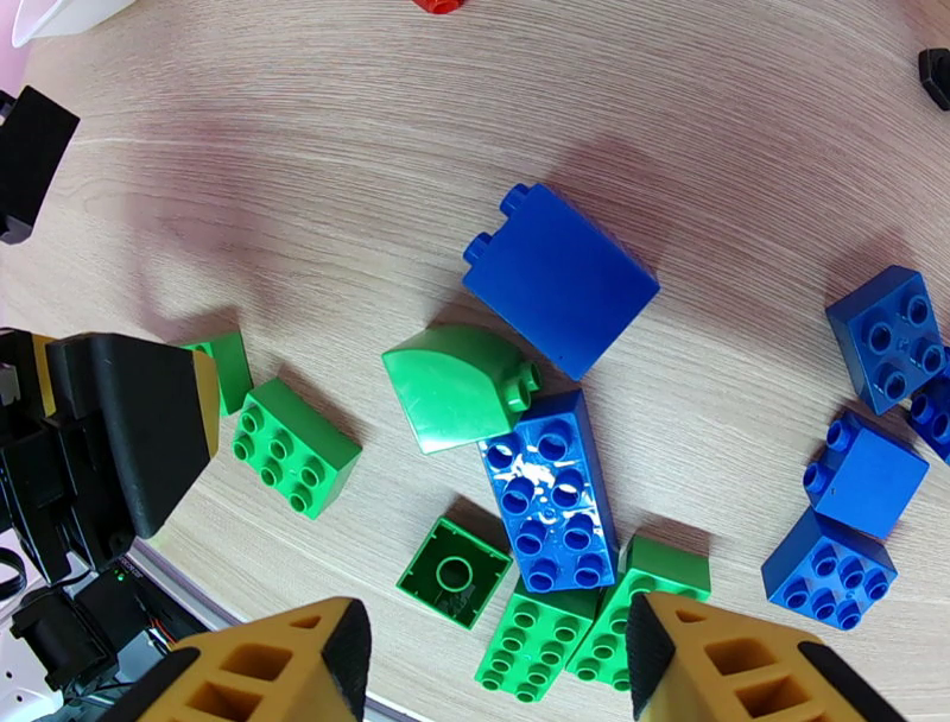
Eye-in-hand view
> Which side of the green lego @ [463, 385], right or left, should a spoon go if it must sit between the green lego @ [463, 385] and the blue two-by-four lego @ [829, 570] in the picture?
1. right 2. left
1
> If a strip of tape covers one side edge of the picture far enough to hide the blue block @ [549, 272] but not the blue two-by-four lego @ [829, 570], which edge is it on: left or right?
1. right 2. left
2
